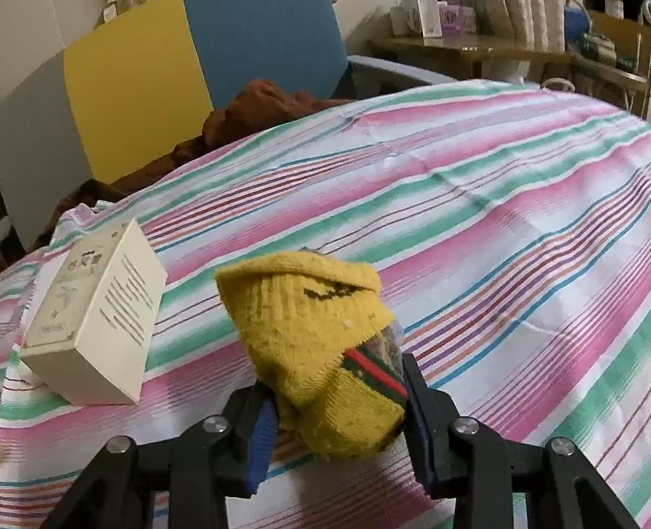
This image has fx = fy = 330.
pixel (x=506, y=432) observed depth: 3.8 inches.
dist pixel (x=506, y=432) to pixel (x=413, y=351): 2.1 inches.
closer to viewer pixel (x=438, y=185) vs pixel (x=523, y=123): Pixel (x=438, y=185).
